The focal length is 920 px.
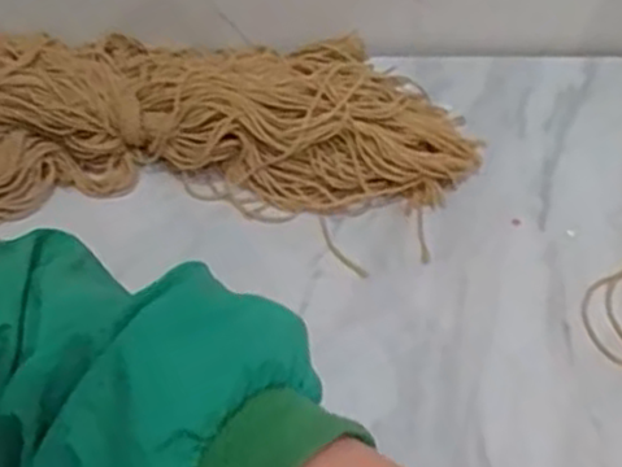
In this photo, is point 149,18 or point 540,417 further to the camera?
point 149,18

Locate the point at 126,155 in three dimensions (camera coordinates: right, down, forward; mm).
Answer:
(-103, -44, 503)

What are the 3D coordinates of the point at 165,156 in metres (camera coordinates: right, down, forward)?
(-0.080, -0.043, 0.500)

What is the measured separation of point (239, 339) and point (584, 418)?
0.664 ft

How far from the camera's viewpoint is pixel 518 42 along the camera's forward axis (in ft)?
2.005

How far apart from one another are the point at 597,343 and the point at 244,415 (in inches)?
9.25

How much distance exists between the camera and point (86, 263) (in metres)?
0.383

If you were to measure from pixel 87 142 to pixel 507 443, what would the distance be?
0.265 m

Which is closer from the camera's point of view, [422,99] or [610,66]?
[422,99]

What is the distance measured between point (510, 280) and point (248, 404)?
0.225 m

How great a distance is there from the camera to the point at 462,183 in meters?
0.527

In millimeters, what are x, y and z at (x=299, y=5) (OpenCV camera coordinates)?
(-8, -150, 602)

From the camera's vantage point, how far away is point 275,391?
30.2 centimetres

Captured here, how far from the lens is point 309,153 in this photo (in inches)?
19.30

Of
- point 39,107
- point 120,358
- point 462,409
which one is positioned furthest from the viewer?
point 39,107

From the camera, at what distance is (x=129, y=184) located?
503 mm

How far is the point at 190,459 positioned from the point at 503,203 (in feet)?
0.972

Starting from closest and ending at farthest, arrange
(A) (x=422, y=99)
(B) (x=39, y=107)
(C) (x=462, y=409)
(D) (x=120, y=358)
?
1. (D) (x=120, y=358)
2. (C) (x=462, y=409)
3. (B) (x=39, y=107)
4. (A) (x=422, y=99)

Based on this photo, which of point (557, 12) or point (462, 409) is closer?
point (462, 409)

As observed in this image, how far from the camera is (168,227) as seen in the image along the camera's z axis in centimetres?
48.7

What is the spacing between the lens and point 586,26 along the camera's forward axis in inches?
23.86

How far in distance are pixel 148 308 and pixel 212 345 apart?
2.6 centimetres

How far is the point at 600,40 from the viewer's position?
61.7 cm
